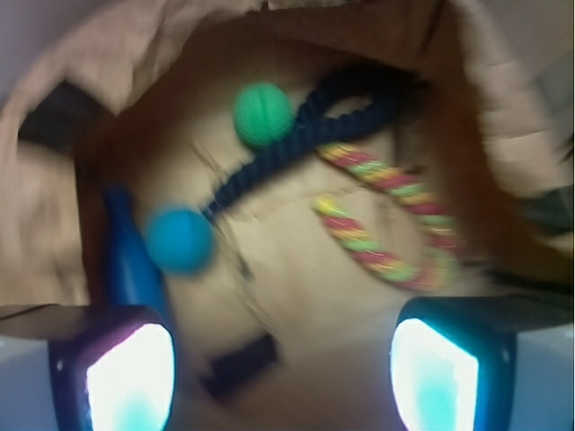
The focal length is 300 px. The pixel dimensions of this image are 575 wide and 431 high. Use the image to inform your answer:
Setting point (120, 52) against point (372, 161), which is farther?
point (372, 161)

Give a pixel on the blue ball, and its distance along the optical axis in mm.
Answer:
[180,240], 157 mm

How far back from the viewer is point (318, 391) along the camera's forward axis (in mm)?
183

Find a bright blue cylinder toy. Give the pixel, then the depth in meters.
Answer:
(130, 260), 0.163 meters

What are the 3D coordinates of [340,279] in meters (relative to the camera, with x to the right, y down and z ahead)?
(0.043, 0.039, 0.192)

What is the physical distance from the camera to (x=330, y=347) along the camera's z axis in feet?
0.61

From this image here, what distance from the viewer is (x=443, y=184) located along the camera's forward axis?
0.604ft

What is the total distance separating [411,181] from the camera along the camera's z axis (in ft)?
0.63

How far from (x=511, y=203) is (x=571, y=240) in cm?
3.6

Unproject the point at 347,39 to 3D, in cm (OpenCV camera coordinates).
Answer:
(4.1, -10.1, 16.0)

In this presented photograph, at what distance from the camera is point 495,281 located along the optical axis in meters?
0.17

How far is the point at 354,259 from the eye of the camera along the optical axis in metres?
0.19

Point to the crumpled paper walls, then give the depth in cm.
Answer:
[504,99], 11.8 cm

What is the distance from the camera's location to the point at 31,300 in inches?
3.91

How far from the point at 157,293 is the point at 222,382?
70 mm

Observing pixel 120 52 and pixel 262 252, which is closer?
pixel 120 52

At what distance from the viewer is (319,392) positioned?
0.601ft

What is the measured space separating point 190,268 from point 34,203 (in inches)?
3.16

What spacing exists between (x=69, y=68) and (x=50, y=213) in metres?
0.06

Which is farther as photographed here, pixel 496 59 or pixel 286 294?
pixel 286 294
